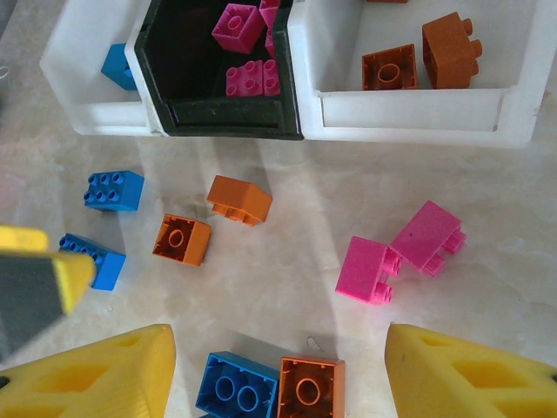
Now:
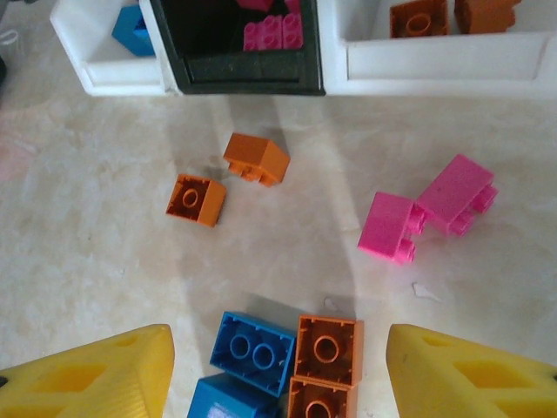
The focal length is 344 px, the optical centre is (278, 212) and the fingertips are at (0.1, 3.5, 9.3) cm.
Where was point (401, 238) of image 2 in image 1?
[376, 281]
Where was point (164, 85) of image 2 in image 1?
[150, 127]
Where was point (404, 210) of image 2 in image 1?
[378, 254]
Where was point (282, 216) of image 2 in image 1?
[265, 254]
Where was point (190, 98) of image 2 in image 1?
[176, 138]
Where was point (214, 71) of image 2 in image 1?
[197, 115]
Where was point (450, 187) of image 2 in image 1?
[421, 233]
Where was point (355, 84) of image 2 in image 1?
[331, 131]
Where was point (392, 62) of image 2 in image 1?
[366, 112]
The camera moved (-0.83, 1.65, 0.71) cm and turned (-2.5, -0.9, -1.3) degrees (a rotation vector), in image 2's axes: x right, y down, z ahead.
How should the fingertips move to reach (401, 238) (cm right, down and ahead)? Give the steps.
Match in image 1: (376, 281)
Lens distortion: small
With the camera's turn undone = (376, 281) rotated by (2.5, 0.9, 1.3) degrees = (380, 268)
Parallax in y = 268 - 238 = 30 px
Pixels from centre = 268 - 212 = 56 px
Depth = (focal length · move down - pixels from centre · move ahead) / parallax = (344 · 1.65 - 56 · 0.71) / 30 = (567.6 - 39.76) / 30 = 527.84 / 30 = 17.6 cm
Right of the camera = (x - centre x) · depth / focal length = (401 - 278) · 17.6 / 344 = 6.3 cm
Down from the camera = (y - centre y) · depth / focal length = (238 - 212) · 17.6 / 344 = 1.3 cm
From the fingertips = (right, down, depth) - fingertips = (6.3, 1.3, 17.6) - (0.1, 3.5, 9.3) = (6.2, -2.2, 8.3) cm
Between the fingers? no
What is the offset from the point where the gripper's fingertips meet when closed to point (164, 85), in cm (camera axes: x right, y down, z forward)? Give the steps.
Match in image 1: (150, 127)
Lens distortion: small
With the camera's turn undone = (150, 127) rotated by (2.5, 0.9, 1.3) degrees = (157, 109)
Parallax in y = 109 - 85 = 24 px
Pixels from centre = 109 - 212 = -103 px
Depth = (focal length · move down - pixels from centre · move ahead) / parallax = (344 · 1.65 - (-103) · 0.71) / 24 = (567.6 - (-73.13)) / 24 = 640.73 / 24 = 26.7 cm
Right of the camera = (x - centre x) · depth / focal length = (164 - 278) · 26.7 / 344 = -8.8 cm
Down from the camera = (y - centre y) · depth / focal length = (85 - 212) · 26.7 / 344 = -9.9 cm
From the fingertips = (right, down, depth) - fingertips = (-8.8, -9.9, 26.7) - (0.1, 3.5, 9.3) = (-8.9, -13.4, 17.4) cm
Between the fingers? no
